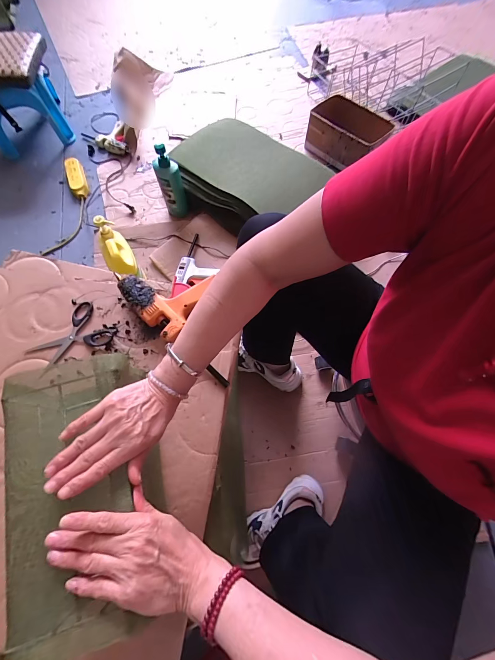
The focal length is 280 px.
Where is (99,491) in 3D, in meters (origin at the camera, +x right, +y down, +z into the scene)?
(-0.167, 0.182, 0.318)

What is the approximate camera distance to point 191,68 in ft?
4.56

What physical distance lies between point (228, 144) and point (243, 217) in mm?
289

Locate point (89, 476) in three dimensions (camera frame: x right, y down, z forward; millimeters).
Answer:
(-171, 159, 305)

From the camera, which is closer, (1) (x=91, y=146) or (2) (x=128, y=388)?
(2) (x=128, y=388)

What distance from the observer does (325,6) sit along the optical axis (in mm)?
1656

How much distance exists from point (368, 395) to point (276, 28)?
6.833ft

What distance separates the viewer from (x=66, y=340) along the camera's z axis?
513 millimetres

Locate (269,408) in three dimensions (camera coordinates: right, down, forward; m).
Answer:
(0.064, 0.227, 0.813)

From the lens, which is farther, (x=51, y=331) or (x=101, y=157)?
(x=101, y=157)

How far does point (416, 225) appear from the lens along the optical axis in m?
0.23

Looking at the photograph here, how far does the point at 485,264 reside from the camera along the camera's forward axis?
20.3 cm

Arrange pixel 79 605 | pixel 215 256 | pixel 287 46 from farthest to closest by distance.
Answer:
pixel 287 46 → pixel 215 256 → pixel 79 605

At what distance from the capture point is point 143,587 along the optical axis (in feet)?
0.89

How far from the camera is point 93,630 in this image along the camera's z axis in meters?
0.27

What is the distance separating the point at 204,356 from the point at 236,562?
0.58 m

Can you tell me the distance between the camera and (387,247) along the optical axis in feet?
0.89

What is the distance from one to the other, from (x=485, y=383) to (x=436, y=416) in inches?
1.96

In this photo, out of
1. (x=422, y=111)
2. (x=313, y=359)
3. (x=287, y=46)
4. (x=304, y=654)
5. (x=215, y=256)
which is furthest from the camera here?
(x=287, y=46)

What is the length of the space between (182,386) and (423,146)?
0.34m

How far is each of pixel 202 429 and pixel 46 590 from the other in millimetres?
244

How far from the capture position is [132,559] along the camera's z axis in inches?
10.94

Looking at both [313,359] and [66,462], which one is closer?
[66,462]
